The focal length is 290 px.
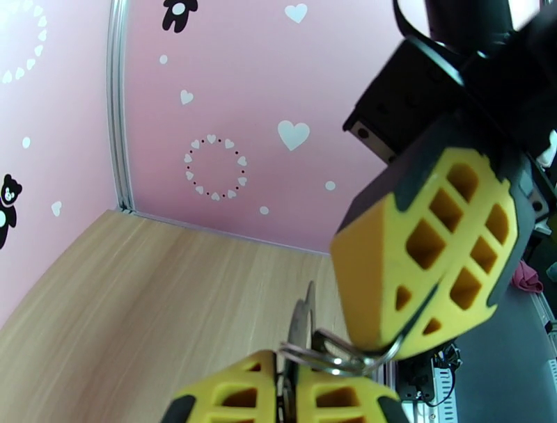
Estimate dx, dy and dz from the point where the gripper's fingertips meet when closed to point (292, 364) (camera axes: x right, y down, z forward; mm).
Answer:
(0, -6, -13)

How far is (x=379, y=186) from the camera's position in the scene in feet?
0.30

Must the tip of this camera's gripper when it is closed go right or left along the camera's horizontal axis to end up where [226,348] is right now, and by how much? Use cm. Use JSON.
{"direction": "left", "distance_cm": 9.6}

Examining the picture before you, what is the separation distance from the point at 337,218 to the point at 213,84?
0.43 meters

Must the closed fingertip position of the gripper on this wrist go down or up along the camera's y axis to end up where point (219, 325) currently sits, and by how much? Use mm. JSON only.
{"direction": "down", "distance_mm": 135}

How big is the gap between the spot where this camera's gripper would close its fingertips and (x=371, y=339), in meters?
0.03

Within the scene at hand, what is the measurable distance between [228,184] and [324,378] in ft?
2.20

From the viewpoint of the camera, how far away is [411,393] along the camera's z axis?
37.0cm

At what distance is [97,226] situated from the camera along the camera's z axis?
646mm

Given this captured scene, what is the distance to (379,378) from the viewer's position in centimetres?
41.0

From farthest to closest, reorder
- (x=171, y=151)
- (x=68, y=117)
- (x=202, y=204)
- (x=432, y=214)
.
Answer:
(x=202, y=204)
(x=171, y=151)
(x=68, y=117)
(x=432, y=214)

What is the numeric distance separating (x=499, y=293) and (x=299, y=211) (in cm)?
64.6

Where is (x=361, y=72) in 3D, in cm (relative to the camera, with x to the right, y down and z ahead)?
(15.6, -29.5, 52.5)

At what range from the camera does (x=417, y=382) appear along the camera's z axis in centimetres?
38.5

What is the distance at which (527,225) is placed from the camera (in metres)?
0.07

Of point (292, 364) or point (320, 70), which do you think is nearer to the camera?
point (292, 364)

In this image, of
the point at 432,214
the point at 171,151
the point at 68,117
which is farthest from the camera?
the point at 171,151

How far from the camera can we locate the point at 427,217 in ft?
0.23

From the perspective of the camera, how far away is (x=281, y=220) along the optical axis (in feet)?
2.42

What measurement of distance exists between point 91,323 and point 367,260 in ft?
1.75

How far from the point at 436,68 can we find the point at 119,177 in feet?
2.76

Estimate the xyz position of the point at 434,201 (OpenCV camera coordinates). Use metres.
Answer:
(0.042, -0.005, 0.074)

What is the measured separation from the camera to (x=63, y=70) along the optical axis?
1.396ft

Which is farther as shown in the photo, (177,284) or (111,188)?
(111,188)

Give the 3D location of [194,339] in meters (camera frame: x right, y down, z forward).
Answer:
(-0.149, 0.201, 0.438)

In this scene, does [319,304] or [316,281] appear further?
[316,281]
